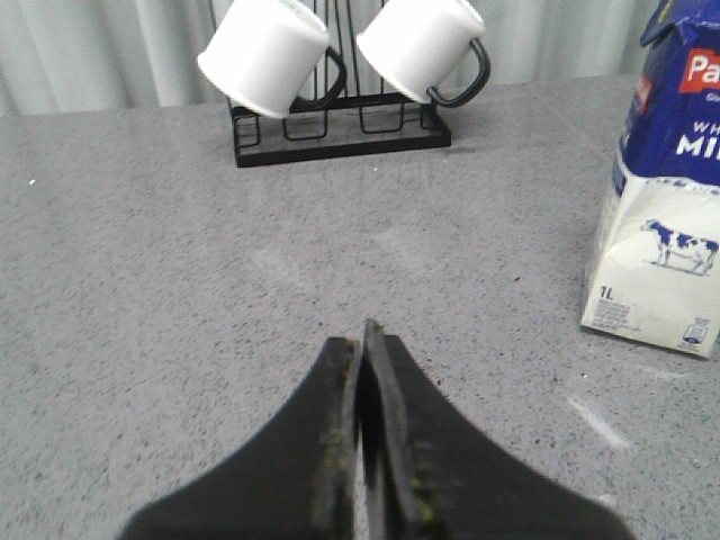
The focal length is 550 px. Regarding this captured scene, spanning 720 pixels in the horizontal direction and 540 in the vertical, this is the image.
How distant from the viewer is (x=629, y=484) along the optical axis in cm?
27.5

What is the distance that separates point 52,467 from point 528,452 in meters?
0.248

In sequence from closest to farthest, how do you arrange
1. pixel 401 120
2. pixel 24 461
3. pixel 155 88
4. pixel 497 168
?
1. pixel 24 461
2. pixel 497 168
3. pixel 401 120
4. pixel 155 88

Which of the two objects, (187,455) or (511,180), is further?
(511,180)

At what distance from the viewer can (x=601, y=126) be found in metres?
0.614

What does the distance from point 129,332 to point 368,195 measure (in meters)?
0.237

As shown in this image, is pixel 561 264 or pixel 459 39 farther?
pixel 459 39

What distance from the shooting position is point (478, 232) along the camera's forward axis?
454 mm

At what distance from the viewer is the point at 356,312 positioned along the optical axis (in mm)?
380

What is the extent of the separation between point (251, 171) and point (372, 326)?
0.448m

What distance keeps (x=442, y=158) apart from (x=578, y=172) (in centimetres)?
13.1

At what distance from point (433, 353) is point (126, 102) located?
1.800 feet

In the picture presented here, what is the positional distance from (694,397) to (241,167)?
42.6 cm

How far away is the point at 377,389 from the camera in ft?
0.319

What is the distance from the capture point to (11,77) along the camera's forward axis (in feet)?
2.160

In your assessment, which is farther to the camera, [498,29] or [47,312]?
[498,29]

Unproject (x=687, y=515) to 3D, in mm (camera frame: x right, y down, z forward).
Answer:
(154, 127, 260)

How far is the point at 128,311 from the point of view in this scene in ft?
1.266

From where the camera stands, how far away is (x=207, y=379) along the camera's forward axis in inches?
13.15

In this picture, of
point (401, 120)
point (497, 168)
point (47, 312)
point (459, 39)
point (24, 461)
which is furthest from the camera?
point (401, 120)

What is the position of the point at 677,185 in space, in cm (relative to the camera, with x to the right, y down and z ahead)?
(16.4, -3.1, 28.8)

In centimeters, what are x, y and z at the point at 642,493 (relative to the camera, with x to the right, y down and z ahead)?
(13.7, 12.1, 27.1)

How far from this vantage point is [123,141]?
2.007 feet
